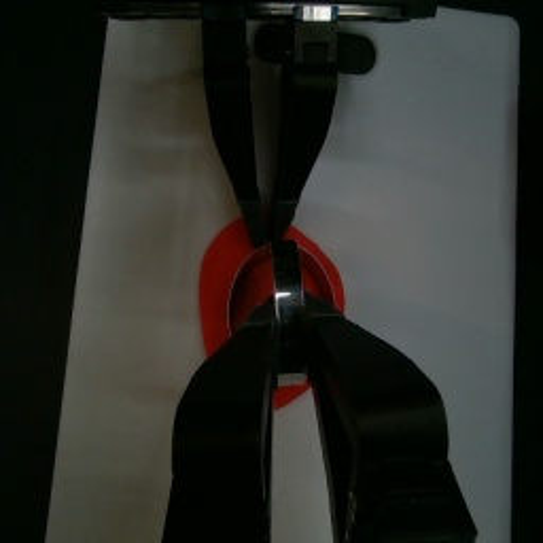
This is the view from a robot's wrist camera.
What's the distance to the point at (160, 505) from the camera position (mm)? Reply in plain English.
Depth: 188 mm.
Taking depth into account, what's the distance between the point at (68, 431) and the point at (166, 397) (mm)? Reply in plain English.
I get 58 mm.
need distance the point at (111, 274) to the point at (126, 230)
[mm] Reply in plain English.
22 mm or so.
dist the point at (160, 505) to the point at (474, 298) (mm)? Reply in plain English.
My estimate is 208 mm.
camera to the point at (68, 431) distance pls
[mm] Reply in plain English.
Depth: 190 mm.
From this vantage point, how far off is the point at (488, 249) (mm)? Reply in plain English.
The depth is 204 mm.
